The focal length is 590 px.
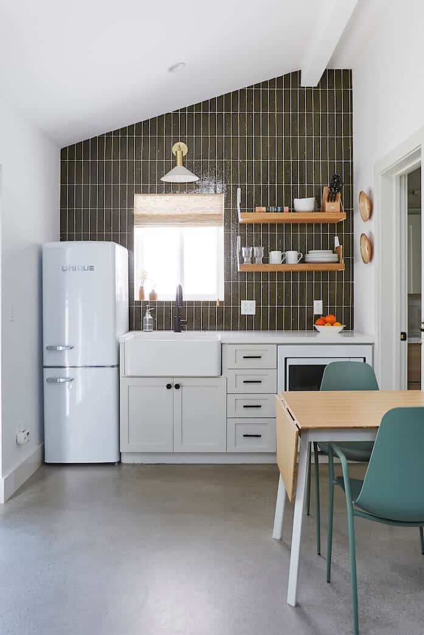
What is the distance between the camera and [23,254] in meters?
3.83

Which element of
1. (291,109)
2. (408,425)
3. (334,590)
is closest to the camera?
(408,425)

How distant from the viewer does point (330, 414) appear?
2.46m

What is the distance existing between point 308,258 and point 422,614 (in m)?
2.86

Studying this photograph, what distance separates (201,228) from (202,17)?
1.92 metres

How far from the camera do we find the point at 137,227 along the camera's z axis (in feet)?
15.8

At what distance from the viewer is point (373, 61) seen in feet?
13.2

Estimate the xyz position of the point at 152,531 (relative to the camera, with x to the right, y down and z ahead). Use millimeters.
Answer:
(-300, 1083, 3083)

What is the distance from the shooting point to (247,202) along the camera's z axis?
4.79m

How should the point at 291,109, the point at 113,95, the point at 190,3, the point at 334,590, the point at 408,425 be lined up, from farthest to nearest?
the point at 291,109 > the point at 113,95 > the point at 190,3 > the point at 334,590 > the point at 408,425

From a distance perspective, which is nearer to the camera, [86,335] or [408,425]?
[408,425]

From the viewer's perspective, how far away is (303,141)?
474cm

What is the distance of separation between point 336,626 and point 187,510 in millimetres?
1306

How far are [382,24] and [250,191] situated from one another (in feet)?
5.25

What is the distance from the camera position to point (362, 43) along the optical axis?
4110 mm

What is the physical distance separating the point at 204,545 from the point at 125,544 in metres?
0.39

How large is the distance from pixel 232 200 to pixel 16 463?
255 cm

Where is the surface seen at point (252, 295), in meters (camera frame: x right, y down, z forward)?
(0.33, -0.19, 4.81)

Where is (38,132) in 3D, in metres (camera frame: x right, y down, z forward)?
(-1.24, -1.33, 4.13)

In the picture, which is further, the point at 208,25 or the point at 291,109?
the point at 291,109

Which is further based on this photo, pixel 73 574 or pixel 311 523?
pixel 311 523

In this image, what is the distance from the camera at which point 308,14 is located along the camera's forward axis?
11.6 feet

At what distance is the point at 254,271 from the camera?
4767 mm
